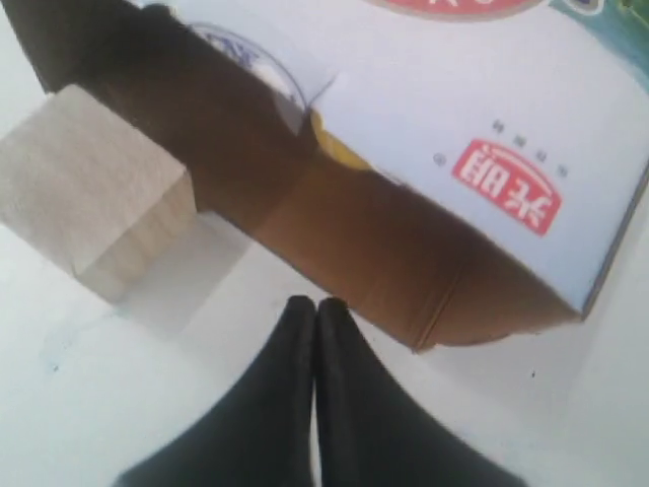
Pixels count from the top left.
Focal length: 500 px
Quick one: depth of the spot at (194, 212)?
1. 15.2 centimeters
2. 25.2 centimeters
2
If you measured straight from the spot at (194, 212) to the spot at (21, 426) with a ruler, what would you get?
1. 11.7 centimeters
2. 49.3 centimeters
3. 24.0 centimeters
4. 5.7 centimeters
1
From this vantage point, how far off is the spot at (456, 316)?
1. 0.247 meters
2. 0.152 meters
1
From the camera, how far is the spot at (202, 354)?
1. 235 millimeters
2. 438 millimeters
1
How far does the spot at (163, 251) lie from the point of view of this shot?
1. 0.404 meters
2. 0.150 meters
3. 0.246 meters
3
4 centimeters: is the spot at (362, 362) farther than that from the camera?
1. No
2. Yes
2
